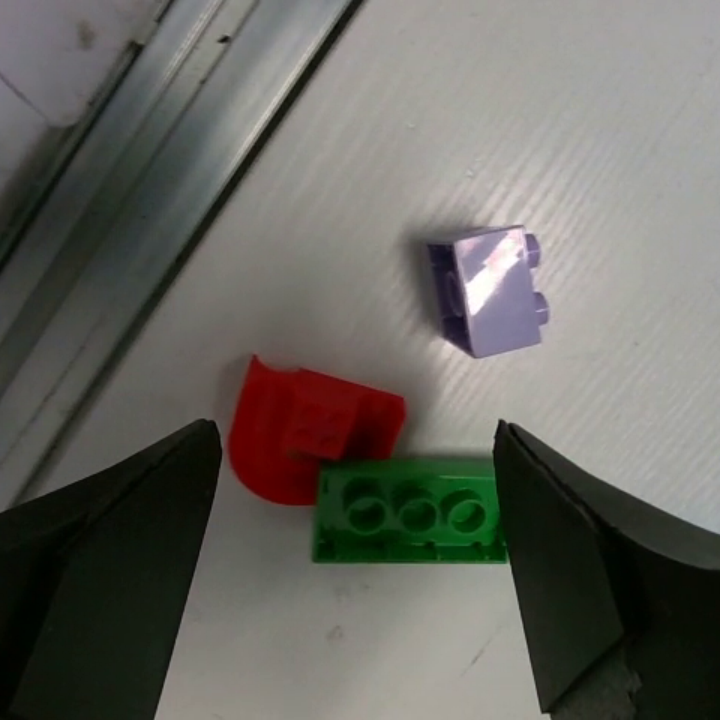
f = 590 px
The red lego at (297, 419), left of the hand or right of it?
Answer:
Left
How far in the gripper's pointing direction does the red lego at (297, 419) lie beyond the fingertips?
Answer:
12 millimetres
